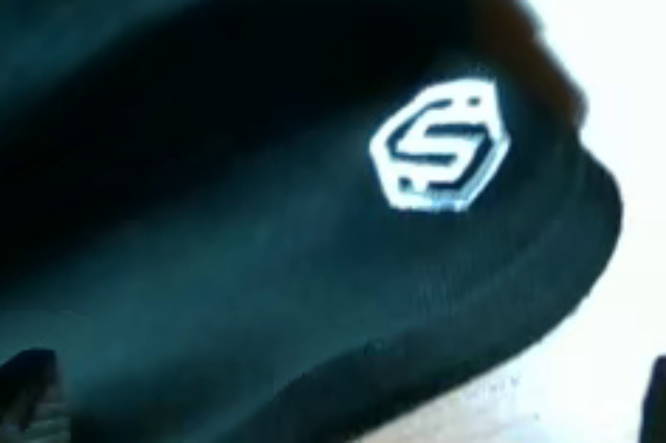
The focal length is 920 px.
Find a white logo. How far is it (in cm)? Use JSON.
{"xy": [441, 142], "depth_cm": 13.3}
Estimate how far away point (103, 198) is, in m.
0.137
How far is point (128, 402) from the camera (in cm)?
16.0
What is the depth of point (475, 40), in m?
0.132
